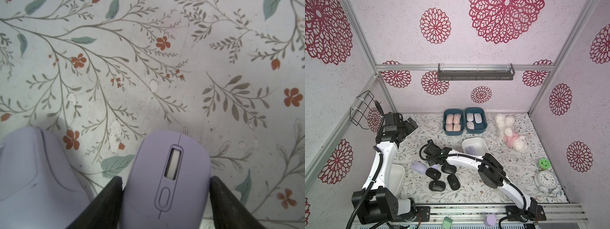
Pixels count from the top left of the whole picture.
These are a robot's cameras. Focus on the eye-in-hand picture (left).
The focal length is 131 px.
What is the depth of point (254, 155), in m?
0.11
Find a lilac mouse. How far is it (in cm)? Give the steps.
Pixel: (154, 168)
Edges: (128, 177), (208, 188)
Span in pixels = √((208 − 128)² + (188 − 177)²) = 81 px
Actual span ≈ 5.1 cm
Depth = focal length × actual span / span in pixels = 131 × 5.1 / 81 = 8.2 cm
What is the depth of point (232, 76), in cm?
12.5
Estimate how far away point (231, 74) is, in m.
0.12
